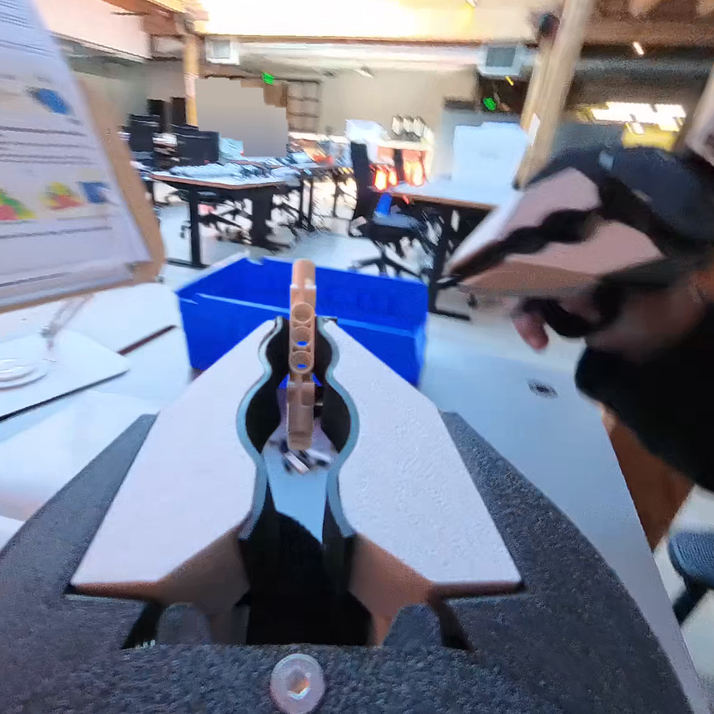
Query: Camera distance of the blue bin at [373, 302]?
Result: 673 millimetres.
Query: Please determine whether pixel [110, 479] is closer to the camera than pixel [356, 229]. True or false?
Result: True.
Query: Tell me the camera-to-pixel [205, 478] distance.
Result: 77 millimetres.
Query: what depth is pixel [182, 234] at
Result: 4392 millimetres.
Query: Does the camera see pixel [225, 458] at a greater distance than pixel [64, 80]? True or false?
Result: False.
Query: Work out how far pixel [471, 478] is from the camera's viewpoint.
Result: 83 millimetres.
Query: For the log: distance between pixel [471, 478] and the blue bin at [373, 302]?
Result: 598 millimetres.
